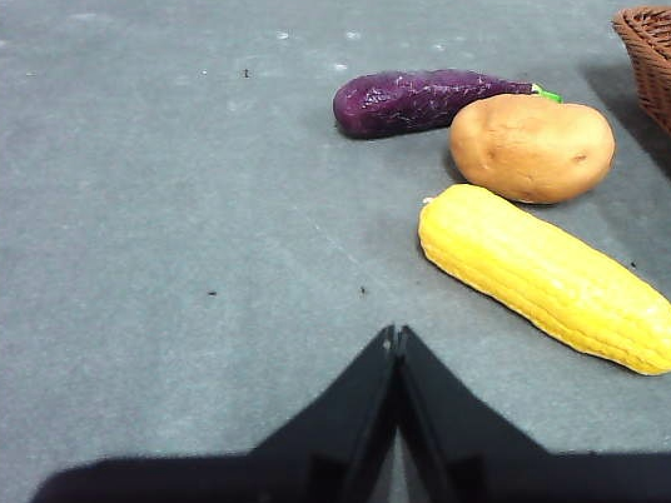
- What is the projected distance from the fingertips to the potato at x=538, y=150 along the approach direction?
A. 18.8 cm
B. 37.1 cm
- A.
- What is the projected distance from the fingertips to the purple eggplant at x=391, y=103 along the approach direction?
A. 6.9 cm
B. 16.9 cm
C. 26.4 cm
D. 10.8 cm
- C.
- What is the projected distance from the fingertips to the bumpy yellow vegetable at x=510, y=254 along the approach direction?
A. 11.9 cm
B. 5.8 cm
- A.
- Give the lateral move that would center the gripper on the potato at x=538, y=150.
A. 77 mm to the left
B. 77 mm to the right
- B.
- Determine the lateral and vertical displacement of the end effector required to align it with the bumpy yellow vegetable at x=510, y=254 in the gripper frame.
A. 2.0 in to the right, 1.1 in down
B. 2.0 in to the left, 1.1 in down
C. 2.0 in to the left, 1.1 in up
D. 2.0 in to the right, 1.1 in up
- A.
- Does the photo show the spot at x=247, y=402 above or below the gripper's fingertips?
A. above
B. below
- B.
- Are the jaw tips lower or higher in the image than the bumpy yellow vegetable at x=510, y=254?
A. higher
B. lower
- B.
